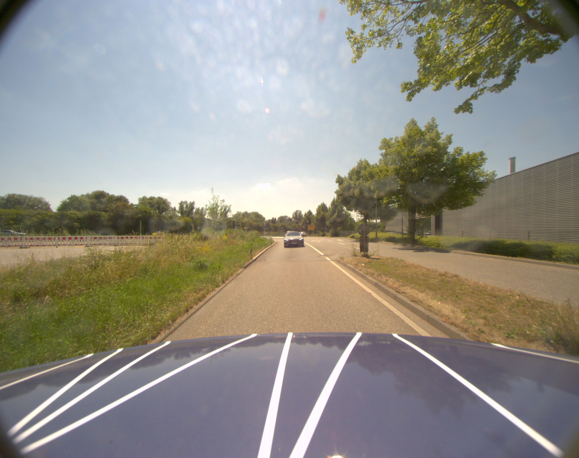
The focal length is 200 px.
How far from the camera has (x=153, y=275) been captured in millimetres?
5733

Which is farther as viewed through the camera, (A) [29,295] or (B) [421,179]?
(B) [421,179]

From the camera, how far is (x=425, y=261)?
9549 millimetres

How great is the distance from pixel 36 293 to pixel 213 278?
3.44 meters

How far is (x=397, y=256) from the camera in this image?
1156 cm

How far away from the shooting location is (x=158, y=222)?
6538cm

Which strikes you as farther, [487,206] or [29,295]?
[487,206]

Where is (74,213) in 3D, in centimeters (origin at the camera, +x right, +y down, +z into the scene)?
(-5933, -480, 5582)

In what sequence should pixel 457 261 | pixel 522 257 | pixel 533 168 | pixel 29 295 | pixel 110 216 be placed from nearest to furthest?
pixel 29 295 < pixel 457 261 < pixel 522 257 < pixel 533 168 < pixel 110 216

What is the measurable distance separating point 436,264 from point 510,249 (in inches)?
309

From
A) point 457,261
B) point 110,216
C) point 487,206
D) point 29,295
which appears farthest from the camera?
point 110,216

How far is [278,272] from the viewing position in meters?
7.84

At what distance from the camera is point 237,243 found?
15.7 meters

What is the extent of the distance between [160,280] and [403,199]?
1868cm

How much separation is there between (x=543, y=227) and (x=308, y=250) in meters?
22.7

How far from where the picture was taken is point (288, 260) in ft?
35.7

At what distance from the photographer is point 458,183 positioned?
12551mm

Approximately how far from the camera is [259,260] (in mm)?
11165

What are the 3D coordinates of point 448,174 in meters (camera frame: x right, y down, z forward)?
(10.22, -3.64, 13.18)

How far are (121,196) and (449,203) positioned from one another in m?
100

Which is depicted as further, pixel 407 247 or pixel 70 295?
pixel 407 247

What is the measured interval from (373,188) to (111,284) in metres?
19.6

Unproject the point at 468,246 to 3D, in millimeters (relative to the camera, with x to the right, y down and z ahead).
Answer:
(13151, 1128, 14989)
